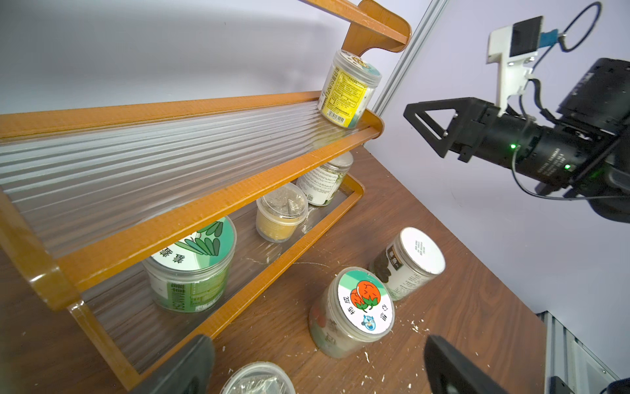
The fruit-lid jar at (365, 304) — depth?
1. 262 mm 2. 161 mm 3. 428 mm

1

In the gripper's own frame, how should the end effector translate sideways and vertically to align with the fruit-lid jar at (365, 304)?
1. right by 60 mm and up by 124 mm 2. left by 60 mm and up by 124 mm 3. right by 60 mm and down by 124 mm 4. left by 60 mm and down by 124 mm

3

